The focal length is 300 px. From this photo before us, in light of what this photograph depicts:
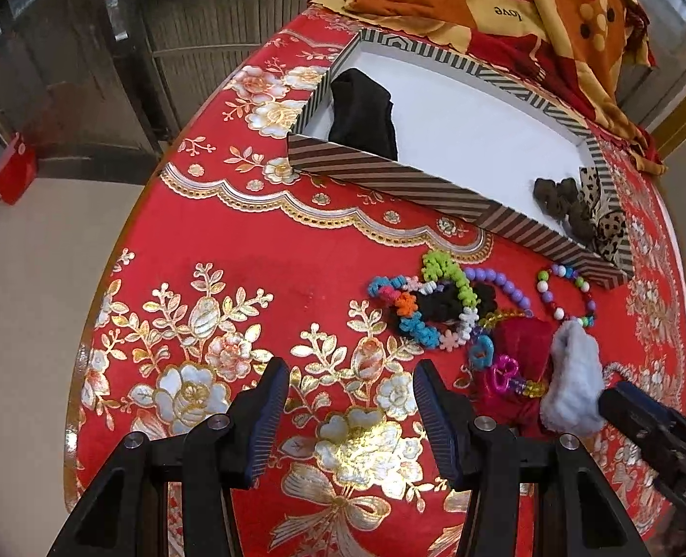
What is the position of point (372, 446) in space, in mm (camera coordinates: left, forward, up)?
(-17, 155, -98)

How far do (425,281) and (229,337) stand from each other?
4.96 inches

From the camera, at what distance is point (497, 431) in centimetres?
6.8

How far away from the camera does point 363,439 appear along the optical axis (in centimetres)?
15.6

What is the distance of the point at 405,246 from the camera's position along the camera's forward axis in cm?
20.2

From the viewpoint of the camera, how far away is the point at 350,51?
9.93 inches

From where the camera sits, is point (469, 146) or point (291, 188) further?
point (469, 146)

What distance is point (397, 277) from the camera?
181 millimetres

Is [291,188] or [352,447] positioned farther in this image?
[291,188]

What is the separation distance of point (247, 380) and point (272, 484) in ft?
0.214

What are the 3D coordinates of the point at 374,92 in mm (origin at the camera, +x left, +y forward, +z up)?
(-23, 202, 147)

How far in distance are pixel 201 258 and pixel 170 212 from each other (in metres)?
0.045

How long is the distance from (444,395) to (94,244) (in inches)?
58.35

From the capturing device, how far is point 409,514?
140mm

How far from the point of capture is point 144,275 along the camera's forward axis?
169 millimetres

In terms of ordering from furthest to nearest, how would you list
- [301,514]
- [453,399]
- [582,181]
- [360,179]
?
[582,181]
[360,179]
[301,514]
[453,399]

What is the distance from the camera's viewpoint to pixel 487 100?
0.940ft

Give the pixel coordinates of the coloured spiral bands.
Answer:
[412, 312]
